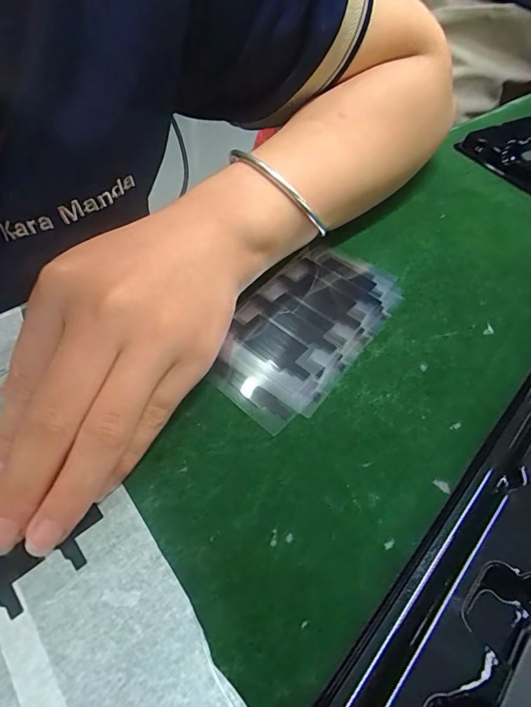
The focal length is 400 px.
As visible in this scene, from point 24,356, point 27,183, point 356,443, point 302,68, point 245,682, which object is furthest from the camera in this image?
point 302,68

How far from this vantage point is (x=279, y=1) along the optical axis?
0.193 meters

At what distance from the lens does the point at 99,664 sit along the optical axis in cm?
11.9

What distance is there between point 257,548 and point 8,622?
80 mm

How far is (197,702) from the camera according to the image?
4.56 inches

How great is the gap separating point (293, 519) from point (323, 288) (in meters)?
0.123

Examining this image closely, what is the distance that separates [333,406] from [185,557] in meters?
0.083

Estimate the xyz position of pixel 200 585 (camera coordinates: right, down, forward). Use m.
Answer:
(-0.021, 0.077, 0.133)

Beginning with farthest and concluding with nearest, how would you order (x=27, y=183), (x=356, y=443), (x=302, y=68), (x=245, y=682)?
(x=302, y=68) > (x=27, y=183) > (x=356, y=443) > (x=245, y=682)

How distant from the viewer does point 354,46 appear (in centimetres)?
21.7

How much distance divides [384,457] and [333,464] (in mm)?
22

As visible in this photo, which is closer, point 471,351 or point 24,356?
point 24,356

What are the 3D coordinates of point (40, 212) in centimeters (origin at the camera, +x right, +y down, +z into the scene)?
(-11.1, -6.9, 19.7)

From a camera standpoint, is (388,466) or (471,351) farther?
(471,351)

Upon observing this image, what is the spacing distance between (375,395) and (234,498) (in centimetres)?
7.6

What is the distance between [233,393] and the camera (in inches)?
7.02

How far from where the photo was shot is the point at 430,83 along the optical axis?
0.765 feet

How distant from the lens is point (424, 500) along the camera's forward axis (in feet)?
0.504

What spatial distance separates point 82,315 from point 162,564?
89 mm

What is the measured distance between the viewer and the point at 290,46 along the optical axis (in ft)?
0.678

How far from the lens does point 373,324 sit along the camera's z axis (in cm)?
20.5

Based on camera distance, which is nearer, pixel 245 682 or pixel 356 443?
pixel 245 682

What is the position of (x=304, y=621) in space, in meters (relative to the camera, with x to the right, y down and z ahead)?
(0.012, 0.086, 0.129)
